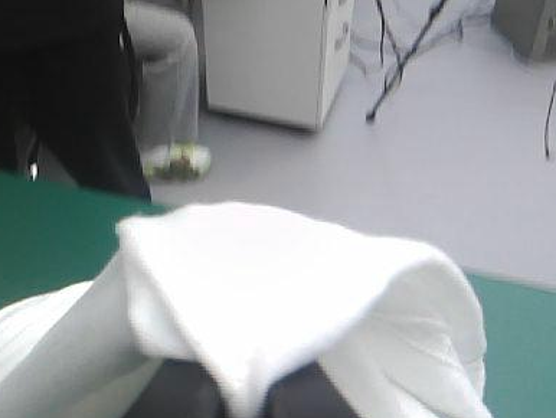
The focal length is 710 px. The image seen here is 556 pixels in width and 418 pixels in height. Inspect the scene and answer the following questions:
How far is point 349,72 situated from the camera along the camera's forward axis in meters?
2.52

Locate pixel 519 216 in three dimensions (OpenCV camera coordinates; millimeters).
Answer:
(652, 19, 1989)

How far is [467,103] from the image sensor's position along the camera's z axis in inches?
94.14

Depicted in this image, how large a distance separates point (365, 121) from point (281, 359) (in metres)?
2.25

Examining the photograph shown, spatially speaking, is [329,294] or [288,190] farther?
[288,190]

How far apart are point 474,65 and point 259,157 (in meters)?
0.92

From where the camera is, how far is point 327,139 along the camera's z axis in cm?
224.5

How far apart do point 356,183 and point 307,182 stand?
0.14 m

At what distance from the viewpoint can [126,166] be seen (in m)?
1.33

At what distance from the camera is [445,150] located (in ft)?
7.23

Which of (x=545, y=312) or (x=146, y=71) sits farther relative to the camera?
(x=146, y=71)

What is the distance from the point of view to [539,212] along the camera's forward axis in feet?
6.58

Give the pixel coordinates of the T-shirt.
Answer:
(262, 293)

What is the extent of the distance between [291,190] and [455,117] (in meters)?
0.65

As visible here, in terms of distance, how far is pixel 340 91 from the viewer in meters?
2.44

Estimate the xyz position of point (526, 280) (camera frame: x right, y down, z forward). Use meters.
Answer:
(0.611, 0.174, 1.823)

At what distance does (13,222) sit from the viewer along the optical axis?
2.715 ft

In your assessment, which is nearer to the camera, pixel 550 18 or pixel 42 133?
pixel 42 133
